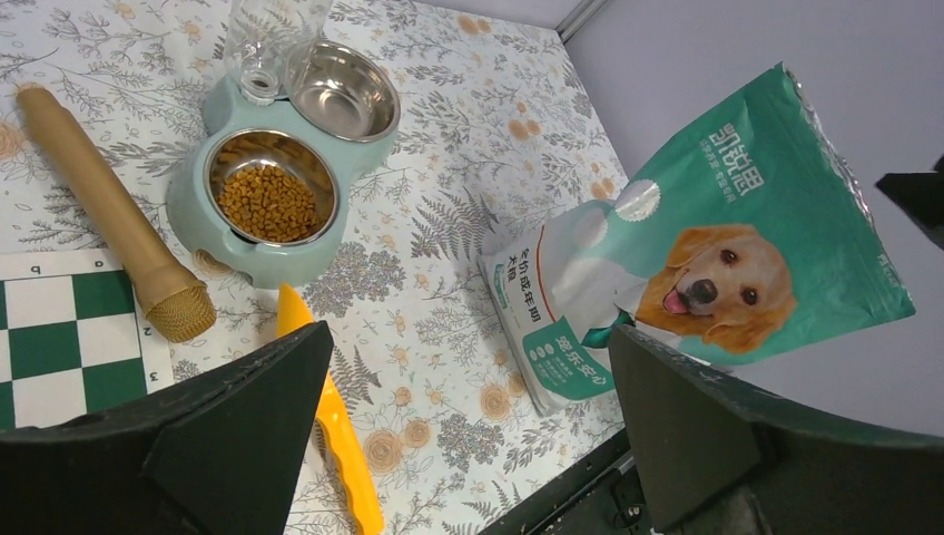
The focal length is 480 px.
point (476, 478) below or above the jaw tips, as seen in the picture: below
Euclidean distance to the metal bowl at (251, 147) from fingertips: 390 millimetres
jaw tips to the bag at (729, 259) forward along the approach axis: 184 millimetres
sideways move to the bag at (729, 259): 216 millimetres to the right
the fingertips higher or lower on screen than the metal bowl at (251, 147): lower
